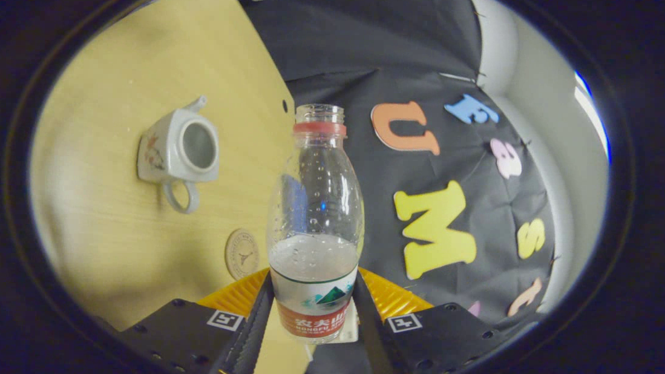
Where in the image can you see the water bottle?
[316, 229]

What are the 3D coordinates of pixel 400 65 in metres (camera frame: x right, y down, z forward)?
(0.427, -0.817, 0.891)

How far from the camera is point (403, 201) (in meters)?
0.658

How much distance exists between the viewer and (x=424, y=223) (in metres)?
0.624

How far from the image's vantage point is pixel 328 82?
2.910ft

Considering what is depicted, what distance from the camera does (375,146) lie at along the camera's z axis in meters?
0.743

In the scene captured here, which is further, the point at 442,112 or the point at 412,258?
the point at 442,112

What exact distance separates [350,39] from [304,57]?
263mm

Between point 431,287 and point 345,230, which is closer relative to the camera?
point 345,230

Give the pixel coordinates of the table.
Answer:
[110, 144]

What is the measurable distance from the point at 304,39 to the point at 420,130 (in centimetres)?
73.3

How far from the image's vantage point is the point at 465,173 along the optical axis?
696 mm

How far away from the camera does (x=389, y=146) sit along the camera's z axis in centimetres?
74.1

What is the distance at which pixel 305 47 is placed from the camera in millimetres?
713

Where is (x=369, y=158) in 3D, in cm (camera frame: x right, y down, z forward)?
(14.2, -12.3, 72.3)

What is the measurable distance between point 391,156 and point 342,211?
0.681m

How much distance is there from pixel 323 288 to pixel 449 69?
5.001 feet

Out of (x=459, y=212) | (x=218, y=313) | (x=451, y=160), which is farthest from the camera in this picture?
(x=451, y=160)

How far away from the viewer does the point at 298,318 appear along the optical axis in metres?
0.103
